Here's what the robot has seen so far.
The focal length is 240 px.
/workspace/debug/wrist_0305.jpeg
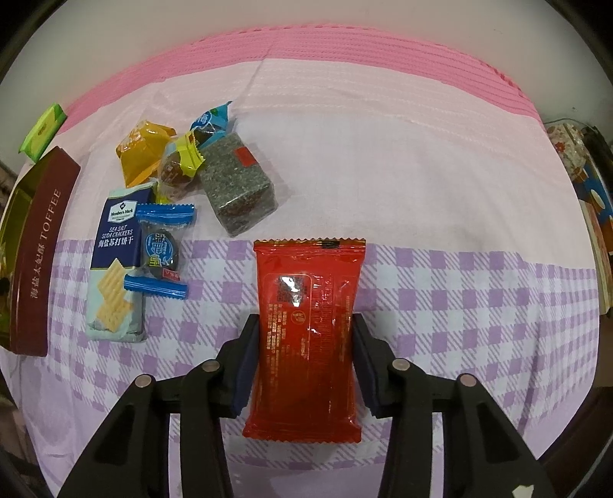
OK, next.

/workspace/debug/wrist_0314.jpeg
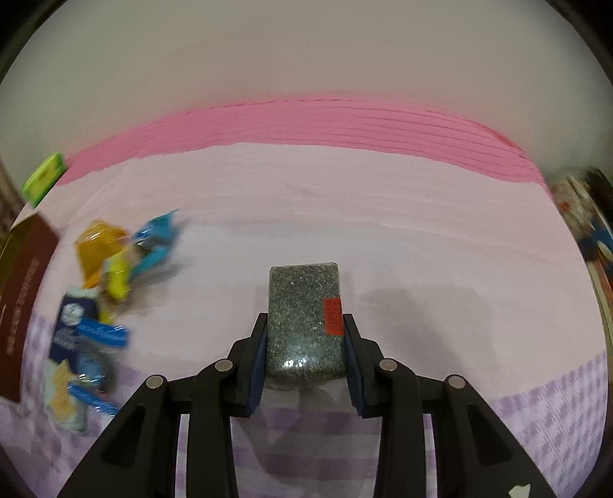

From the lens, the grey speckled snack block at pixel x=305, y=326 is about 108 millimeters away.
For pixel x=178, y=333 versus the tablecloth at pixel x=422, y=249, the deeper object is the tablecloth at pixel x=422, y=249.
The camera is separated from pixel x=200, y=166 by 221 millimeters.
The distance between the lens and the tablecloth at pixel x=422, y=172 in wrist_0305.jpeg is 169 millimeters.
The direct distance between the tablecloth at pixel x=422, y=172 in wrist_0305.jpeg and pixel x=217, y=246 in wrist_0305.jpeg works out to 166 millimeters.
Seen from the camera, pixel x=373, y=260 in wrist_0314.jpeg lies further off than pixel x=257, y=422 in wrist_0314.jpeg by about 52 millimeters.
